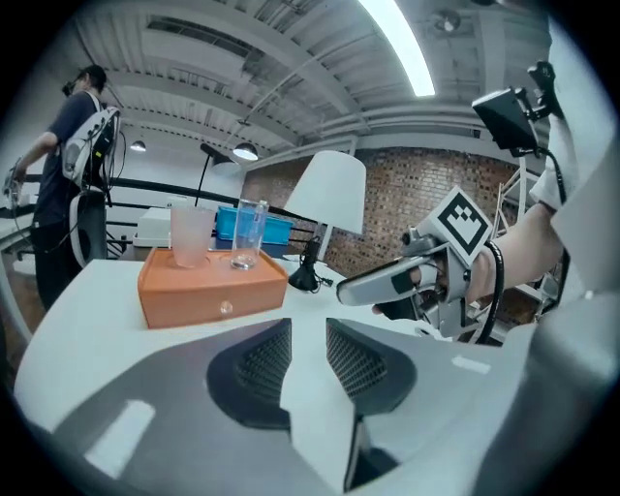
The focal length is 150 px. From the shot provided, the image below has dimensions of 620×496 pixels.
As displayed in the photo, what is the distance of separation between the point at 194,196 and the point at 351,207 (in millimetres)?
1502

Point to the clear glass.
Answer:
(249, 233)

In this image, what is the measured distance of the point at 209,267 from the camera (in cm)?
22.7

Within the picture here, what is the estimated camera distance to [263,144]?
415.8cm

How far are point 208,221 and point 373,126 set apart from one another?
267.5cm

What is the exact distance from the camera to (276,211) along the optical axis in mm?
1836

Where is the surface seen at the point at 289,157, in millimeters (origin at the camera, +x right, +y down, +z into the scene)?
(-570, -2516, 3682)

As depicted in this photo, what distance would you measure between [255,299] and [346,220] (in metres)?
0.247

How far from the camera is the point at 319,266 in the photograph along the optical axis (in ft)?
2.078

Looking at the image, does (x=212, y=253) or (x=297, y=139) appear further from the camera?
(x=297, y=139)

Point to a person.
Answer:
[70, 118]

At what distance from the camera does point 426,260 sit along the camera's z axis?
5.06 inches

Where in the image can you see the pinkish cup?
(189, 235)

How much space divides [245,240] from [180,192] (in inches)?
55.99

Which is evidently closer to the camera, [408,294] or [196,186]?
[408,294]

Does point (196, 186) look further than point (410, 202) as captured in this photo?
Yes

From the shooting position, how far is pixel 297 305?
0.320 metres

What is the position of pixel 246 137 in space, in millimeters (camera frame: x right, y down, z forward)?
(-1972, -3459, 3722)

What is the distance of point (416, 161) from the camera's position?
1.625 metres

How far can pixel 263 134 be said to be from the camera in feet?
11.316
